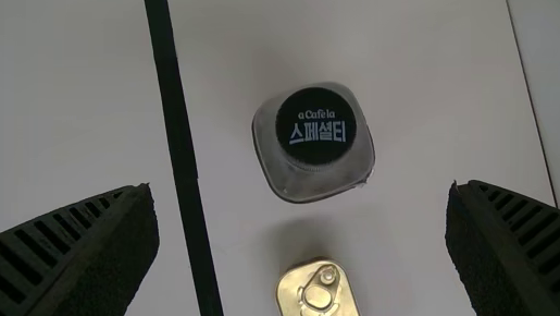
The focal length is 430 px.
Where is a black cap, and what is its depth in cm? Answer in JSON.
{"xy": [315, 119], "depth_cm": 20.4}
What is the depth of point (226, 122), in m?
0.365
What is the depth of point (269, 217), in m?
0.360
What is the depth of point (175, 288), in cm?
34.9
